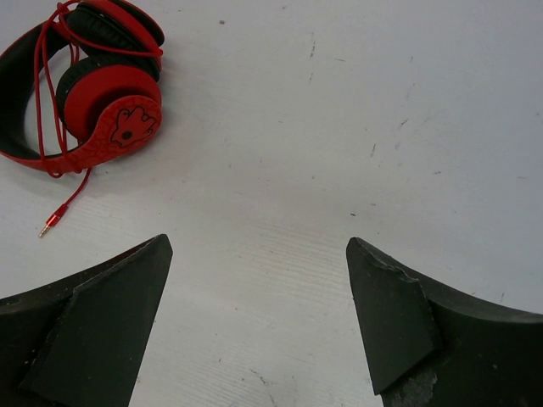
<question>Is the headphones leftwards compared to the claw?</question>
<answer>Yes</answer>
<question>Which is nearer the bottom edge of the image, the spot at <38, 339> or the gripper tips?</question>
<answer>The spot at <38, 339> is nearer the bottom of the image than the gripper tips.</answer>
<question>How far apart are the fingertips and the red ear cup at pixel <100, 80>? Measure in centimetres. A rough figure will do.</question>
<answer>The red ear cup at pixel <100, 80> sits 21 centimeters from the gripper's fingertips.</answer>
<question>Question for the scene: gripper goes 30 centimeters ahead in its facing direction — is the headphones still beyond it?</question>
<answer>No</answer>
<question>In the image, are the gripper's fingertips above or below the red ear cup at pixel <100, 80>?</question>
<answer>The gripper's fingertips appear below the red ear cup at pixel <100, 80> in the image.</answer>
